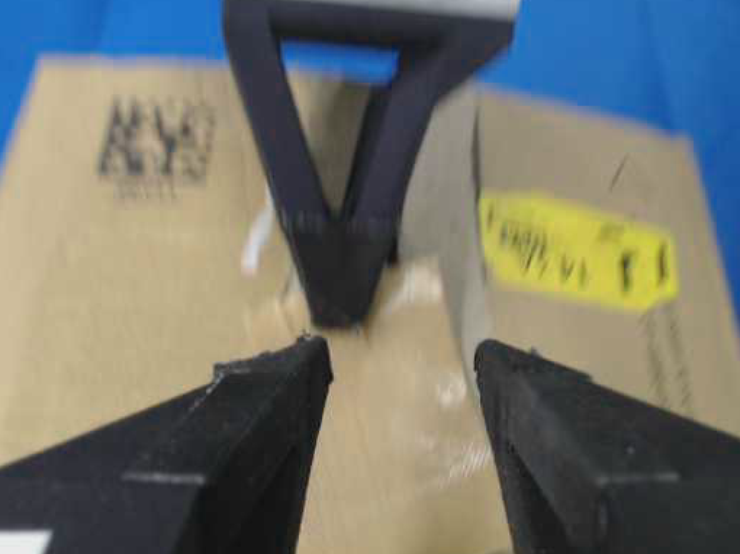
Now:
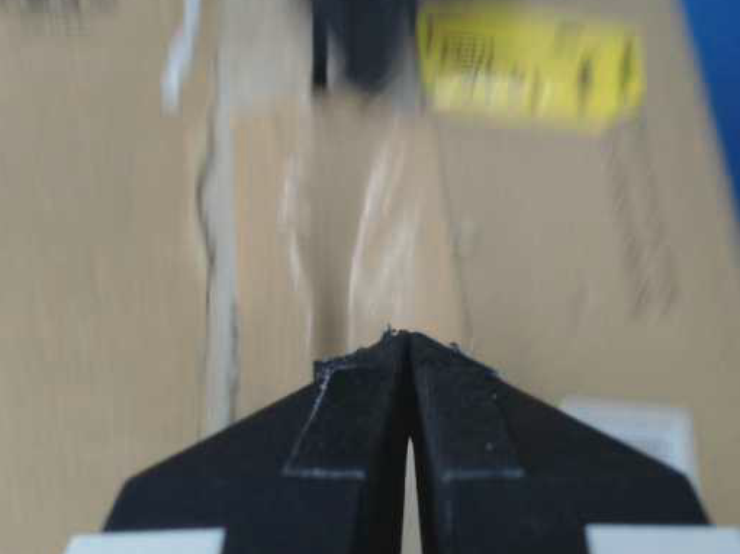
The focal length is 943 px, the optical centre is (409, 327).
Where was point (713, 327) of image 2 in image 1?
hidden
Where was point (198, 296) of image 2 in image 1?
hidden
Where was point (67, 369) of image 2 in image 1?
hidden
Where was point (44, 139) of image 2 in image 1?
[132, 301]
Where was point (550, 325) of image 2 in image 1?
hidden
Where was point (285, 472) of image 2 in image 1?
on the gripper
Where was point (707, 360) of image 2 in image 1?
hidden
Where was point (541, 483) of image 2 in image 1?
on the gripper
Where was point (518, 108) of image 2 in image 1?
[565, 296]
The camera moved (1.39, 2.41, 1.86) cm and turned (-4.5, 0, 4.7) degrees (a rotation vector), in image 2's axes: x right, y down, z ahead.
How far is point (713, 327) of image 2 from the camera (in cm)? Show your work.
In image 1: hidden, so can't triangulate
Depth ≈ 22.7 cm
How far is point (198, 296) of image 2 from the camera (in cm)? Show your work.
In image 1: hidden, so can't triangulate
Depth ≈ 20.6 cm
